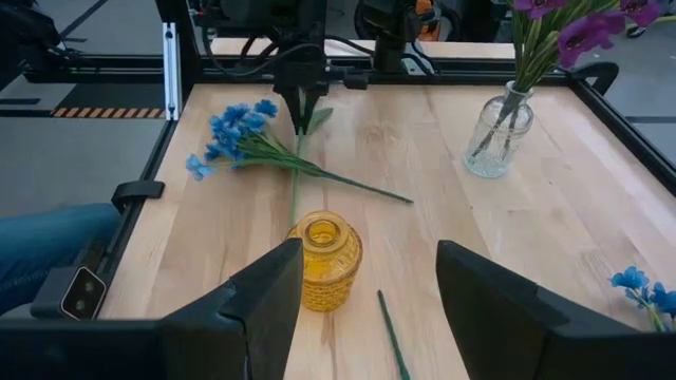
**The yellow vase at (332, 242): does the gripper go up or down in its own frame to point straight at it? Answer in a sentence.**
Move the gripper down.

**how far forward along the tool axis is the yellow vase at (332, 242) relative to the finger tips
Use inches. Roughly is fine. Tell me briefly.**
6 in from the fingertips.

